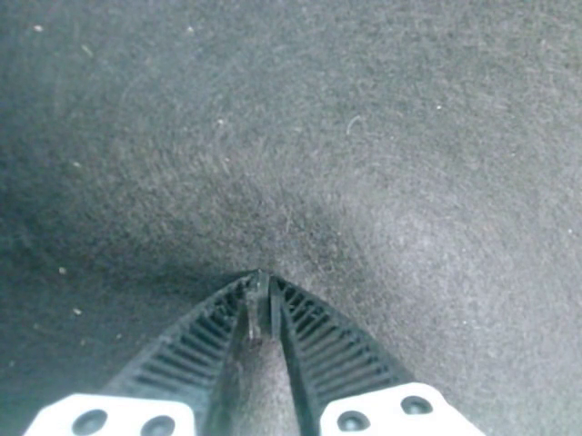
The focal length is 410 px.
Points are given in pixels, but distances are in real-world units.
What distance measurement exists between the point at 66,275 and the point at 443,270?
0.398ft

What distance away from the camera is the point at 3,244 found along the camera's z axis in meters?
0.12

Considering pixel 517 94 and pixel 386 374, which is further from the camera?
pixel 517 94

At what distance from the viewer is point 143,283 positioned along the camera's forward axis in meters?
0.13

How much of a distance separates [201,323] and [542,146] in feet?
0.40

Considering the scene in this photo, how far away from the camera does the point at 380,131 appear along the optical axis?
0.13m

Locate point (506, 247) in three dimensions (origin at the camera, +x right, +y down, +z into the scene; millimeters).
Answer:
(71, 10, 143)

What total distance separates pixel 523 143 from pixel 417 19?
54mm

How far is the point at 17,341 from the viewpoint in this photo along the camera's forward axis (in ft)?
0.40

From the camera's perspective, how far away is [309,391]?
8.7 centimetres

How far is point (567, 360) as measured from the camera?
15.3 centimetres

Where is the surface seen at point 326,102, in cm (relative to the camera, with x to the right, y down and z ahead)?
(0.8, -3.6, 12.8)

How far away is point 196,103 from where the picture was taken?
0.403ft

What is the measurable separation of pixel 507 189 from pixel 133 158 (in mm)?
122

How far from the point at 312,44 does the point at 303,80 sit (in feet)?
0.04

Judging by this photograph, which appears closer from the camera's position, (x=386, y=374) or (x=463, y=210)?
(x=386, y=374)

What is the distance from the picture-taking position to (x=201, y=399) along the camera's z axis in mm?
82

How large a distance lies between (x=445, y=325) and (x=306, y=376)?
0.07 meters

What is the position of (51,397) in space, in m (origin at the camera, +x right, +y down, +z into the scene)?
(-0.073, 0.053, 0.120)

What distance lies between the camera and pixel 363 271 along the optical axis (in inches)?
5.47

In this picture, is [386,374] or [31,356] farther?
[31,356]
